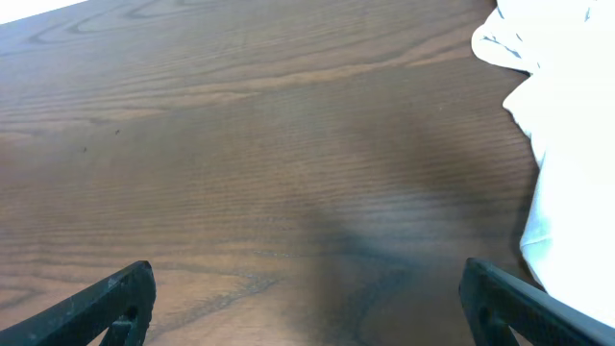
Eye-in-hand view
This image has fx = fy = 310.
To reach the white cloth near [545, 37], the hand has to go right.
According to the wrist camera, the white cloth near [545, 37] sits relative to the claw's center line at 6.6 cm up.
The approach-axis offset between the TCP and the white cloth near [545, 37] is 18.2 cm.
